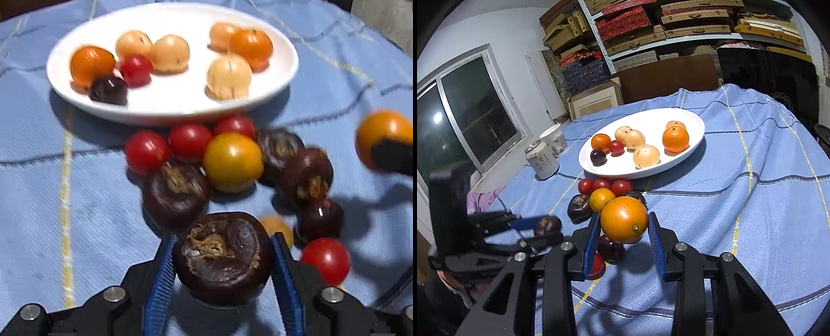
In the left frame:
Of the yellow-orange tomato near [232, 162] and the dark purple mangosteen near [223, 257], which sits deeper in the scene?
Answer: Farther: the yellow-orange tomato
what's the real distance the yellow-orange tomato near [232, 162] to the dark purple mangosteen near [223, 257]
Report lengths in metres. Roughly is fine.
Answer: It comes to 0.08 metres.
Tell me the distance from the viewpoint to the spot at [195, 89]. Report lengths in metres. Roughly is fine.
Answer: 0.26 metres from the camera.
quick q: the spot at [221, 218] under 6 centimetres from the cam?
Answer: no
